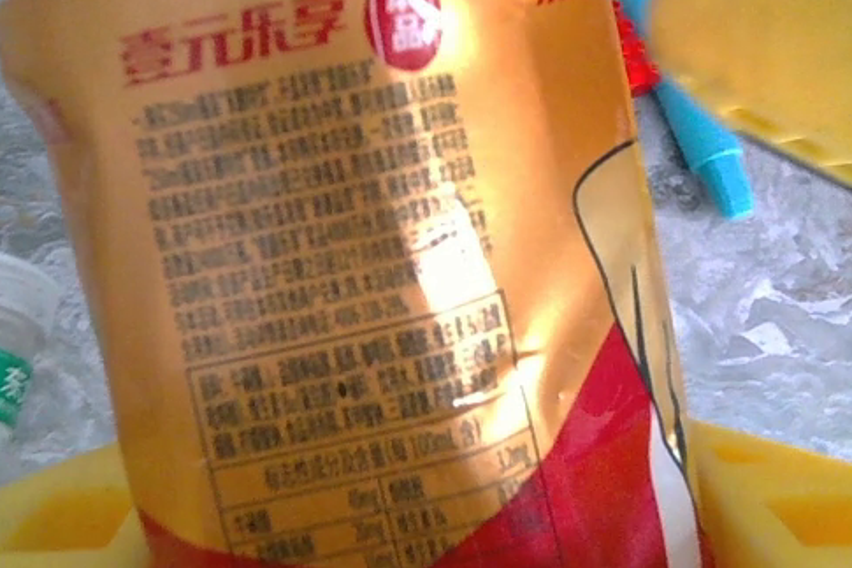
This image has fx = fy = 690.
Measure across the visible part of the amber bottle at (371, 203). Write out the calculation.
True size ≈ 4.7 cm
Opposite edges: (78, 258), (639, 153)
Apparent size = √((639 - 78)² + (258 - 153)²) = 571 px
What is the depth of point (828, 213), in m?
0.477
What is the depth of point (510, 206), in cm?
5.1
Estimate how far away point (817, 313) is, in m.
0.422
